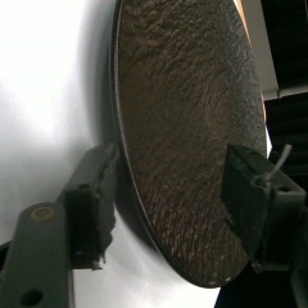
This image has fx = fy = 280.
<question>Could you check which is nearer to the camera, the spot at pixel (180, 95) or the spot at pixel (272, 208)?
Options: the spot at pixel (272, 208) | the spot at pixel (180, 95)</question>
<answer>the spot at pixel (272, 208)</answer>
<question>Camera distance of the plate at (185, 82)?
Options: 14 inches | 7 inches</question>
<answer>7 inches</answer>
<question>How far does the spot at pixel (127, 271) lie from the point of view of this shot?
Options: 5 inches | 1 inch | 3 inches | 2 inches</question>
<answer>5 inches</answer>
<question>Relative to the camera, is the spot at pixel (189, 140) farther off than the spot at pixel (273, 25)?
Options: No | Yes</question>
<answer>No</answer>
